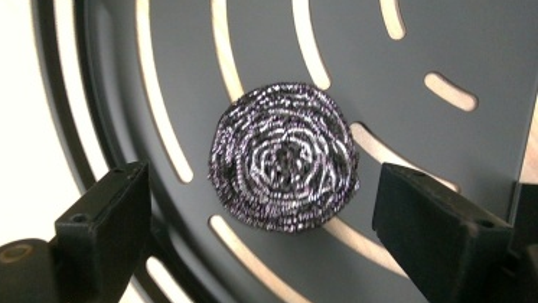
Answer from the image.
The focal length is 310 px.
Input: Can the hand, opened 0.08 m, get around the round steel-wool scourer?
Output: yes
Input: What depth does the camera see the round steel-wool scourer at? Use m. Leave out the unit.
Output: 0.115
